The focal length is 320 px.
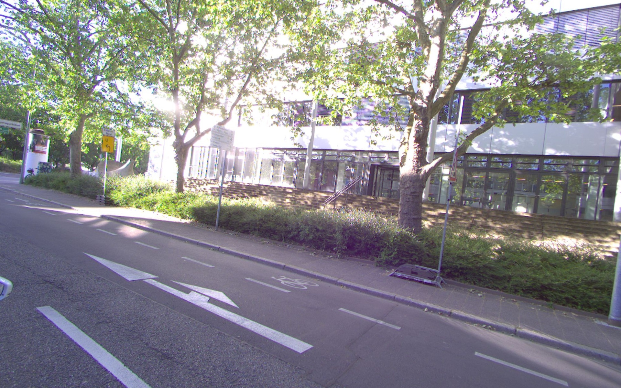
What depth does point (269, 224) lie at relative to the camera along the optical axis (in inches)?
417

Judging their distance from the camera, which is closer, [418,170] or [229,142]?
[418,170]

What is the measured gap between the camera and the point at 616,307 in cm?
574

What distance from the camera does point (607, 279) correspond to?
6509mm

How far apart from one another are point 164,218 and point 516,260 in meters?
12.1

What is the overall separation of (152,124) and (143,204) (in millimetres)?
3404

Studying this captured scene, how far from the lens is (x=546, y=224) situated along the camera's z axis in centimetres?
1312

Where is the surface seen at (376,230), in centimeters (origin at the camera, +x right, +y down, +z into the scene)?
(180, 73, 884)

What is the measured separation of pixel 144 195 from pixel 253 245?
315 inches

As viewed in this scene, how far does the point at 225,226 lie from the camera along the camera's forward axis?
37.6ft

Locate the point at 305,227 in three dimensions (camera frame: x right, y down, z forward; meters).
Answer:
(-0.19, 0.70, 9.43)

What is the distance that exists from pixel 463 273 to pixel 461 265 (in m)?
0.59

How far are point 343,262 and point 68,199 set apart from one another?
15707 mm

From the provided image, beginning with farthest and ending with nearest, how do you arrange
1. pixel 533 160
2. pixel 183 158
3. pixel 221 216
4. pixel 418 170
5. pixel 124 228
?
pixel 533 160, pixel 183 158, pixel 221 216, pixel 124 228, pixel 418 170

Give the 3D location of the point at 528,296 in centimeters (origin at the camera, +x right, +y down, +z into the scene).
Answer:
(454, 189, 668)

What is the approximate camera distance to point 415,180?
8.55 m

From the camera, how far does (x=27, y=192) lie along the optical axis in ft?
56.2

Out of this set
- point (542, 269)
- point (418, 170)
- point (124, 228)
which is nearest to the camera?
point (542, 269)

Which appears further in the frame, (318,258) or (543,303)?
(318,258)

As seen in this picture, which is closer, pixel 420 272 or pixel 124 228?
pixel 420 272

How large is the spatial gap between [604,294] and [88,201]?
19822 mm

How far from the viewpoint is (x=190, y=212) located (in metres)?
12.5

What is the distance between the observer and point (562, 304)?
21.0 ft
